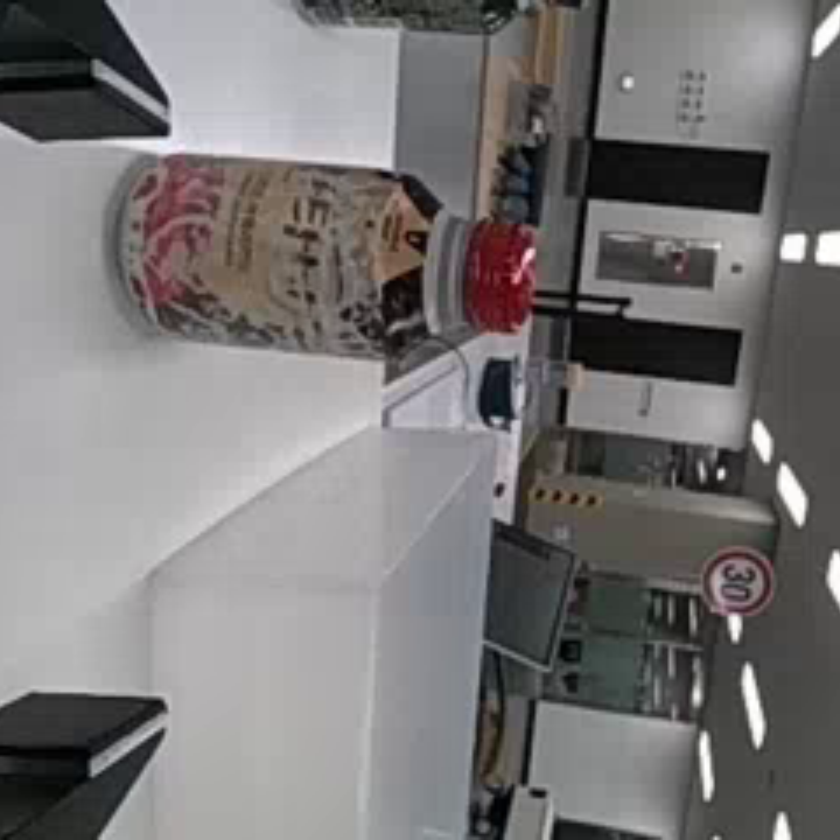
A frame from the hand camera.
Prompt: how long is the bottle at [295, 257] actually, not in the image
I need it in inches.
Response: 5 inches

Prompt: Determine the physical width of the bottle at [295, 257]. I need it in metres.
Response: 0.06 metres

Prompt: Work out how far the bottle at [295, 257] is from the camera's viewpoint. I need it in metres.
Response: 0.23 metres

